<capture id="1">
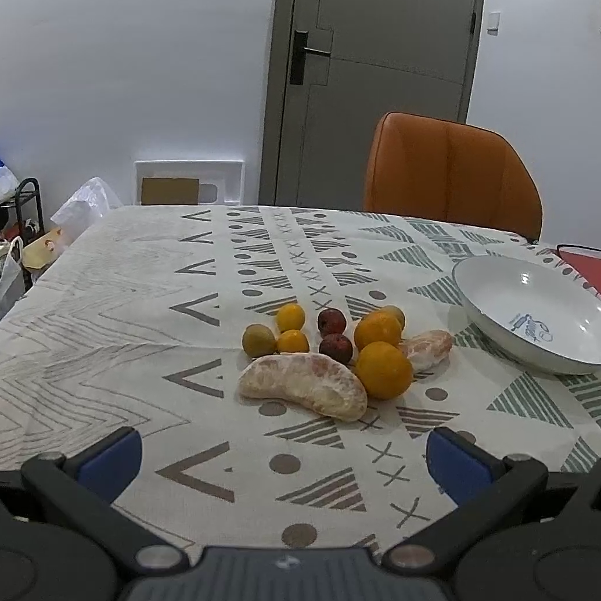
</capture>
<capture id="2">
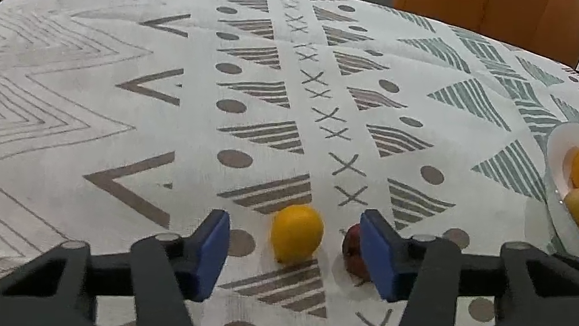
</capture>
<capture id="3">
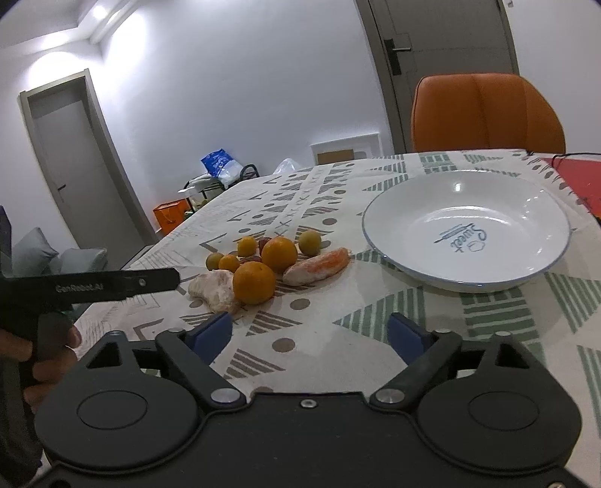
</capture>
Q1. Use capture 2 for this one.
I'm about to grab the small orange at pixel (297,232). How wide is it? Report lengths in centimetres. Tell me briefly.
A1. About 2.4 cm.

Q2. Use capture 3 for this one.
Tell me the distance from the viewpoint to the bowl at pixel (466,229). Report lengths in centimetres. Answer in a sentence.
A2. It's about 25.9 cm away.

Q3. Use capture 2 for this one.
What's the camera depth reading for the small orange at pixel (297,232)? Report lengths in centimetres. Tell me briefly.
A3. Estimated at 18.4 cm.

